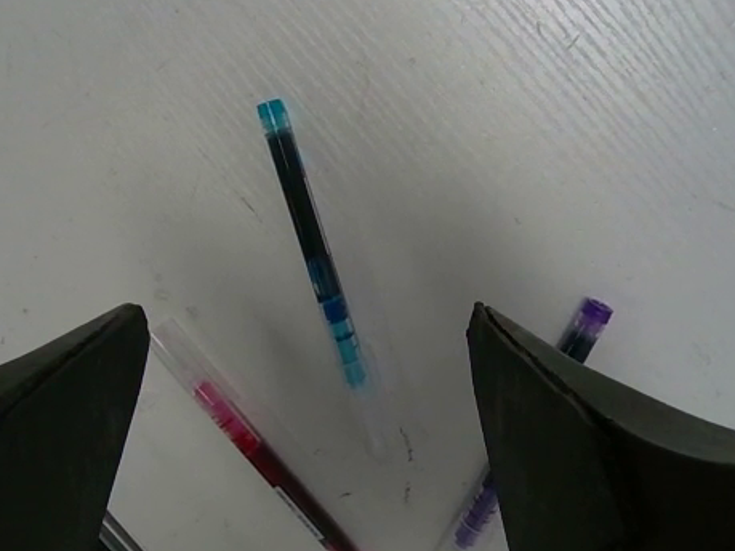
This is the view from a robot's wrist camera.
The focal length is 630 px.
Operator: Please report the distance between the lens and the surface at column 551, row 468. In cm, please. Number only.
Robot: 9.9
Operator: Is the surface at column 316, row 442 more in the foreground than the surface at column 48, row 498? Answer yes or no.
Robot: No
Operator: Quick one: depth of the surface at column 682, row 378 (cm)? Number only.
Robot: 23.0
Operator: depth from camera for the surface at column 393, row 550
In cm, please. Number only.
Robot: 27.2
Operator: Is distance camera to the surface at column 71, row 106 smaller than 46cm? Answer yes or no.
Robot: Yes
